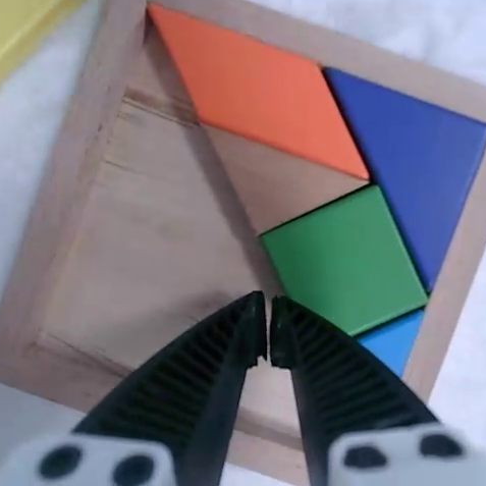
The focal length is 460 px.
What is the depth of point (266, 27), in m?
0.125
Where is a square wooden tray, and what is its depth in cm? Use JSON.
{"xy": [74, 192], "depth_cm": 13.1}
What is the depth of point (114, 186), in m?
0.133
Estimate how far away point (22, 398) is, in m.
0.137
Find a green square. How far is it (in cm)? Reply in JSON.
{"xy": [343, 257], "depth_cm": 12.6}
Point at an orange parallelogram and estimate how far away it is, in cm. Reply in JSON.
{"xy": [252, 83], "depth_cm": 12.5}
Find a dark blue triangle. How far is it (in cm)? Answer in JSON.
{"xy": [415, 161], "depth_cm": 12.5}
